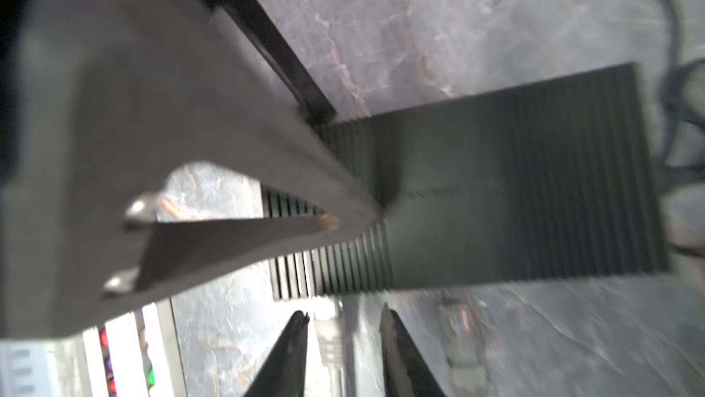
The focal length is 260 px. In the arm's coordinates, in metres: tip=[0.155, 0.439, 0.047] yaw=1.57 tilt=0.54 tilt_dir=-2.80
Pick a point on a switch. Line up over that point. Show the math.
Switch: at (511, 201)
Going straight down, the gripper lands at: (354, 287)
Offset right in the image ≈ 0.061 m
Offset up in the image ≈ 0.041 m
Image right, in the arm's axes = (cos(yaw), sin(yaw)) = (cos(1.57), sin(1.57)) = (0.001, 1.000)
Image up, in the arm's axes = (-sin(yaw), cos(yaw)) = (-1.000, 0.001)
Move = offset right × image right + offset up × image up = 0.061 × (0.001, 1.000) + 0.041 × (-1.000, 0.001) = (-0.041, 0.061) m
Goal = tip + move = (0.155, 0.439) + (-0.041, 0.061) = (0.114, 0.500) m
Length of the move = √((-0.041)² + 0.061²) = 0.073 m
Lined up before the move (within 0.02 m)? 0.073 ≥ 0.02, so no
